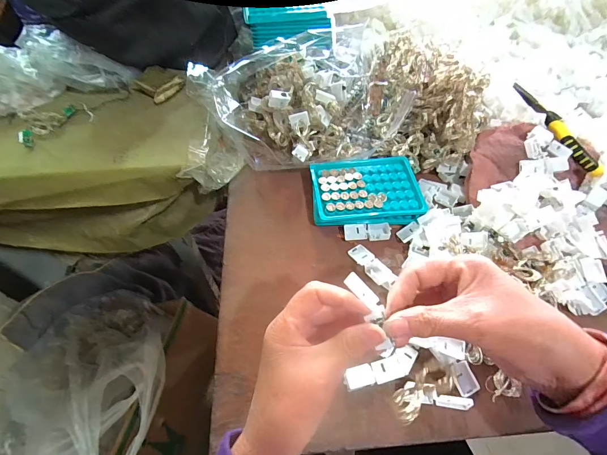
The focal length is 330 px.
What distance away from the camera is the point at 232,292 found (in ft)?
1.199

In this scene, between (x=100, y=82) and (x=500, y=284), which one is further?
(x=100, y=82)

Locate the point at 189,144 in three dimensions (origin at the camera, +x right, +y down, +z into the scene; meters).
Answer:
(-0.155, -0.114, 0.450)

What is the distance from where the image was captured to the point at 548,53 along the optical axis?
0.606 m

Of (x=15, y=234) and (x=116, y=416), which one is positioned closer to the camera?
(x=116, y=416)

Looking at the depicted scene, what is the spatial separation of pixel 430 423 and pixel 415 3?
0.723 meters

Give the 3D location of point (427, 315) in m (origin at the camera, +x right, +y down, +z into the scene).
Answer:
(0.080, 0.057, 0.214)

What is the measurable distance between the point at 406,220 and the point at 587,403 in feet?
0.834

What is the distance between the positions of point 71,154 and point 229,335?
342 mm

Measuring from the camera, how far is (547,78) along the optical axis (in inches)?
22.78

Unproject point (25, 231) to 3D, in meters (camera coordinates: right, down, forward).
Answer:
(-0.473, 0.007, 0.562)

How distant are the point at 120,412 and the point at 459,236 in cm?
52.0

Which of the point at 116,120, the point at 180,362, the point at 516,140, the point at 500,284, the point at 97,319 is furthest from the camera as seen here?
the point at 97,319

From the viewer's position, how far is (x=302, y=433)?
0.689 ft

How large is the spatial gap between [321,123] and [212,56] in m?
0.261

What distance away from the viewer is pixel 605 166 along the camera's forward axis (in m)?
0.420

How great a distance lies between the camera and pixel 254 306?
35.9cm

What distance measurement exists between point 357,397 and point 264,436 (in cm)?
11.9

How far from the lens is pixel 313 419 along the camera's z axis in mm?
212

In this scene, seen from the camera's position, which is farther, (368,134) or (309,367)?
(368,134)

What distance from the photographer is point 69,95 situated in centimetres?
53.1

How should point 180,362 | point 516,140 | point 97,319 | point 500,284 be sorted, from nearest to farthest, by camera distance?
point 500,284 → point 516,140 → point 180,362 → point 97,319

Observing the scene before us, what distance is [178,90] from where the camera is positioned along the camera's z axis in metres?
0.521
